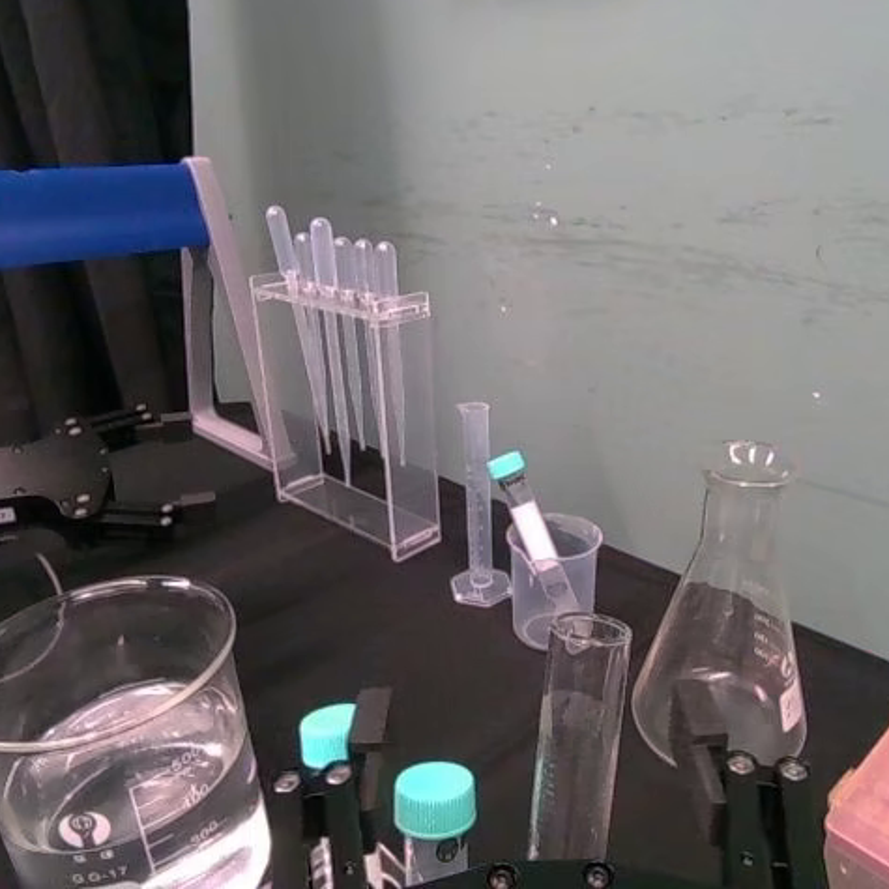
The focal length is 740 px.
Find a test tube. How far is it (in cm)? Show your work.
Position in the image: (581, 723)
Edges: (540, 734), (618, 742)
Apparent size = √((618 - 540)² + (742 - 734)²) = 78 px
True size ≈ 1.7 cm
Distance = focal length · true size / apparent size = 740 · 1.7 / 78 = 16.1 cm
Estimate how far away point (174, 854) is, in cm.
25.2
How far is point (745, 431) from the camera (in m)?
0.737
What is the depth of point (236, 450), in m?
0.732
